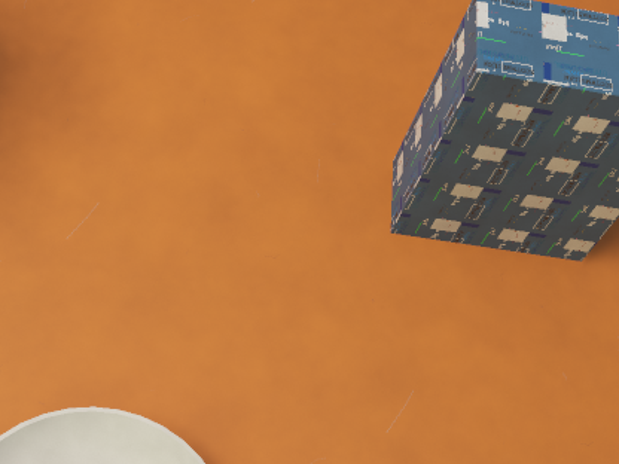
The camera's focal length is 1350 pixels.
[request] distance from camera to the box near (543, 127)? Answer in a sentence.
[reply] The camera sees the box near (543, 127) at a depth of 35.6 inches.
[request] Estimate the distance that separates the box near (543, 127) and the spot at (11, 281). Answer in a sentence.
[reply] A string stretched from the box near (543, 127) to the spot at (11, 281) would measure 15.4 inches.
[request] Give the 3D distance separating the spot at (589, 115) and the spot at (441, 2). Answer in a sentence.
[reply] Measured in 3D, the distance from the spot at (589, 115) to the spot at (441, 2) is 12.3 inches.
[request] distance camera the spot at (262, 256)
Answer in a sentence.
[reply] The distance between the lens and the spot at (262, 256) is 40.0 inches.
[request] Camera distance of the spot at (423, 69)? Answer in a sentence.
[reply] The camera depth at the spot at (423, 69) is 44.4 inches.
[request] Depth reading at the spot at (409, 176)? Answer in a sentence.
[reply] The estimated depth of the spot at (409, 176) from the camera is 39.6 inches.
